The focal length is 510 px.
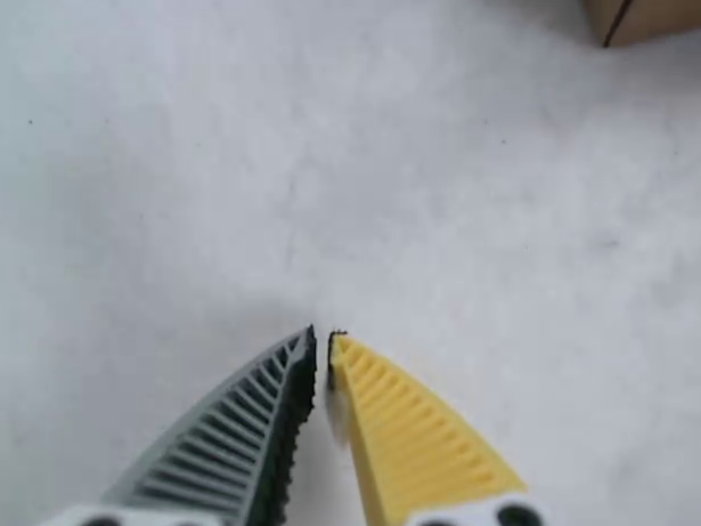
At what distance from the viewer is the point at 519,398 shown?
0.428 ft

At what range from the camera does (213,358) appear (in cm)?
14.6

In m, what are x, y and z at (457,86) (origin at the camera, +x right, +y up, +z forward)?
(0.032, 0.052, 0.153)

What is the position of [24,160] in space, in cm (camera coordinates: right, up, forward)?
(-10.8, 3.4, 17.3)

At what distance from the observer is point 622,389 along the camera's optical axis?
127 millimetres

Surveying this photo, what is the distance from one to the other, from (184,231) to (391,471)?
10.1 cm

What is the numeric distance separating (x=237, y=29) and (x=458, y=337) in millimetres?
121

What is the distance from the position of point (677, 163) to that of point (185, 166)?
5.55 inches

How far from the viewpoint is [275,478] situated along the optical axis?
0.295 feet

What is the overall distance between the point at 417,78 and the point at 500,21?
1.19 inches

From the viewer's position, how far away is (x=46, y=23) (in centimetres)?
18.4

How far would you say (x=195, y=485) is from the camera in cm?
8.2

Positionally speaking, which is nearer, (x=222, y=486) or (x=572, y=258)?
(x=222, y=486)

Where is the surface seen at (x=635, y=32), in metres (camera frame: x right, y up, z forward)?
(0.080, 0.064, 0.144)

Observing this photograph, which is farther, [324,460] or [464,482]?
[324,460]

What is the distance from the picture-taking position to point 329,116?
157mm

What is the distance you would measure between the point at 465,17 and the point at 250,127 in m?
0.074

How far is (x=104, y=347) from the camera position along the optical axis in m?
0.153

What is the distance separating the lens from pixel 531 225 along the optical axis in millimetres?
139

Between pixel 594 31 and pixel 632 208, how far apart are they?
0.054 metres
